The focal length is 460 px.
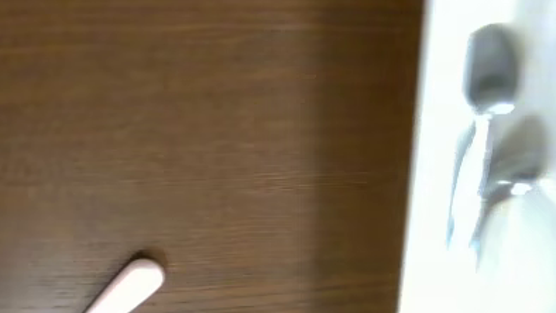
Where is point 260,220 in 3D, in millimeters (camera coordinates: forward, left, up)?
(257, 10, -36)

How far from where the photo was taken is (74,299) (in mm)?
262

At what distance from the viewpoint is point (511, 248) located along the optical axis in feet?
0.874

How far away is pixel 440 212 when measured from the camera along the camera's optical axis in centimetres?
26.2

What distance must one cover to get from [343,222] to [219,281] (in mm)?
80

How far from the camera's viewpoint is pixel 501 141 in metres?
0.249

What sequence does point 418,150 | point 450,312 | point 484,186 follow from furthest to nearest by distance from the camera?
1. point 450,312
2. point 484,186
3. point 418,150

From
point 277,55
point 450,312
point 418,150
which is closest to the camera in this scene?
point 418,150

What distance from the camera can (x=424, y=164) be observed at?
0.662 feet

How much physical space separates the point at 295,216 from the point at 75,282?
0.134 m

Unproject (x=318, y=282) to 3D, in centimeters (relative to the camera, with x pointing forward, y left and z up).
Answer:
(27.2, -2.4, -7.6)

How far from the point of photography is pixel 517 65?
237mm

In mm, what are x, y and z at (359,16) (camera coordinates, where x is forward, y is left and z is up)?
(229, -39, 68)

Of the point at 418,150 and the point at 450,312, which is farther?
the point at 450,312

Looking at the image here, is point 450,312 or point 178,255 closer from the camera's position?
point 178,255

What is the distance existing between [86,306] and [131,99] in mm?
130

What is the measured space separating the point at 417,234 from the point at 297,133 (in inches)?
3.11

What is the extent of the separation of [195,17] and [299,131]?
7.7 centimetres

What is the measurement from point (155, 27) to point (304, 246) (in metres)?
0.142

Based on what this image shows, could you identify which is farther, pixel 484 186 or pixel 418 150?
pixel 484 186

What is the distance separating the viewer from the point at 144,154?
24.0 centimetres

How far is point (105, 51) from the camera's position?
0.223 metres

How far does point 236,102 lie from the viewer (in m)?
0.236
